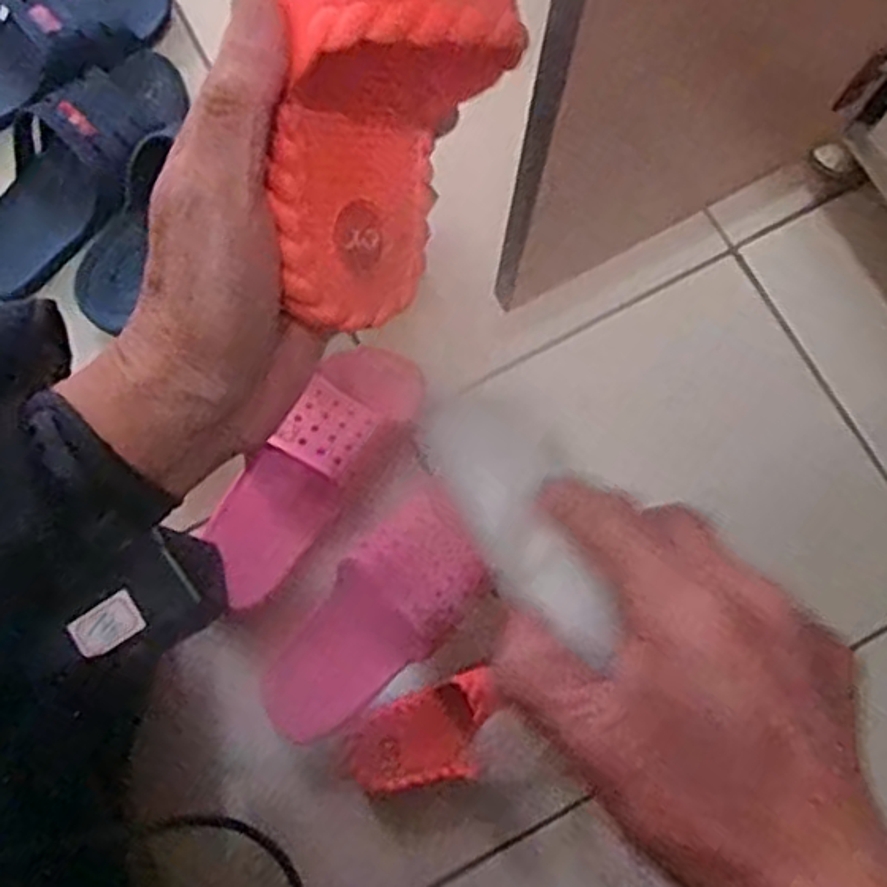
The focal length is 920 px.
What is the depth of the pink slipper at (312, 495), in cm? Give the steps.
Opposite edges: (412, 363), (229, 607)
True size parallel to the image plane ≈ 24.9 cm
Size in pixels = √((412 - 229)² + (607 - 363)²) = 305 px
Depth = focal length × true size / size in pixels = 920 × 24.9 / 305 = 75.1 cm
